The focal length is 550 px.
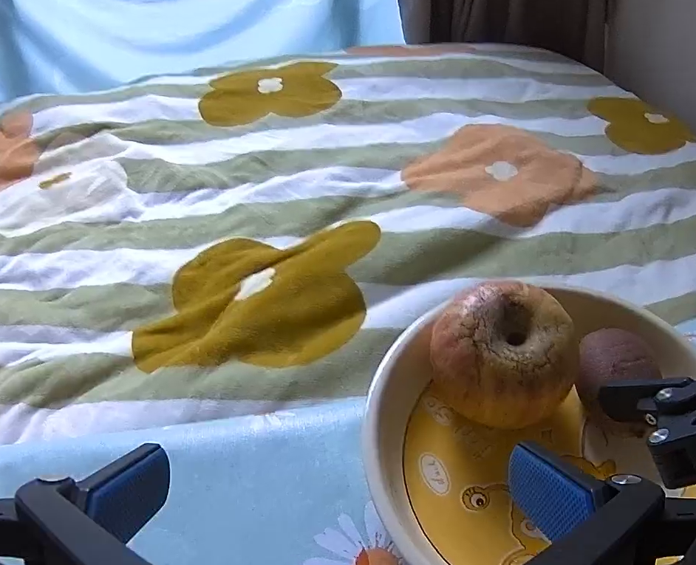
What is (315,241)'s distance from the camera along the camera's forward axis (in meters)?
0.659

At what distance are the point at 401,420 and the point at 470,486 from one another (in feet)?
0.154

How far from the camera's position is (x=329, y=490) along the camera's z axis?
252 mm

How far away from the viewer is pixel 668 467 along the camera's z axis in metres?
0.145

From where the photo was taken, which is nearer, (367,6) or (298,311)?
(298,311)

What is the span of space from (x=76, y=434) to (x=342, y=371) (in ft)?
0.885

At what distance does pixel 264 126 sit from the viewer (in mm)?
899

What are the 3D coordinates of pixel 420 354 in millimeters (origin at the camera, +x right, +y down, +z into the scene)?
(37, 37, 281)

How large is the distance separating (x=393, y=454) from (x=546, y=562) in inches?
7.26

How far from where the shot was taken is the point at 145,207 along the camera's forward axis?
2.512 feet

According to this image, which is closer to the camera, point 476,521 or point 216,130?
point 476,521

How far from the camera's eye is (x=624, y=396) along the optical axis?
19.9cm

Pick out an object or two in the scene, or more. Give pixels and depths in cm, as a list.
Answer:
- brown fruit (612, 363): 25.3 cm
- flowered quilt (199, 196): 77.9 cm

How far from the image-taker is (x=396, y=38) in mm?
1447

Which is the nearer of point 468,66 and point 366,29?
point 468,66

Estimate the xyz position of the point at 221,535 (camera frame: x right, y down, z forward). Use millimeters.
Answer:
(-60, 119, 235)

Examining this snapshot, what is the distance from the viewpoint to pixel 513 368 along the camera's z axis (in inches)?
9.01

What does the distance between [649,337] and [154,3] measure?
4.551ft
